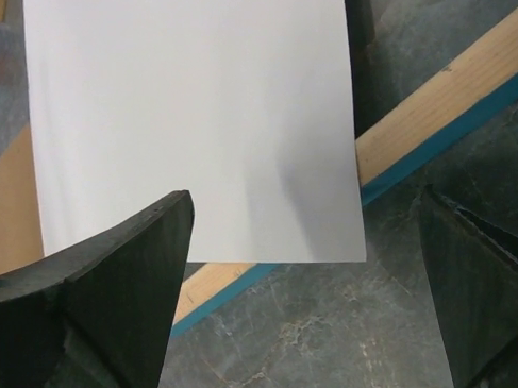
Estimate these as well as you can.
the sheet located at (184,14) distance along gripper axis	12 cm
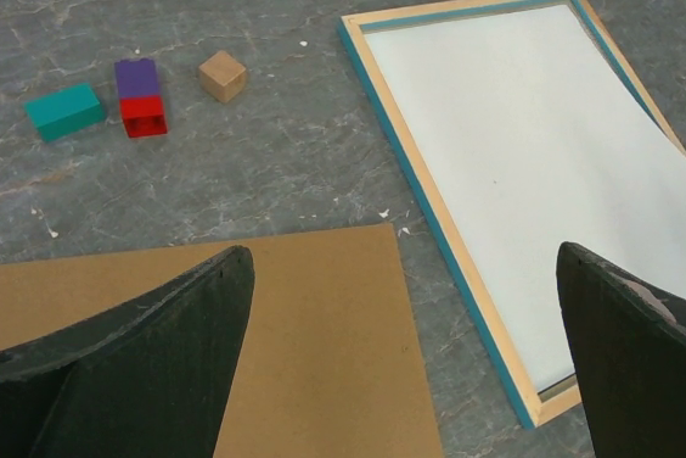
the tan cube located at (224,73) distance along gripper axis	30 cm
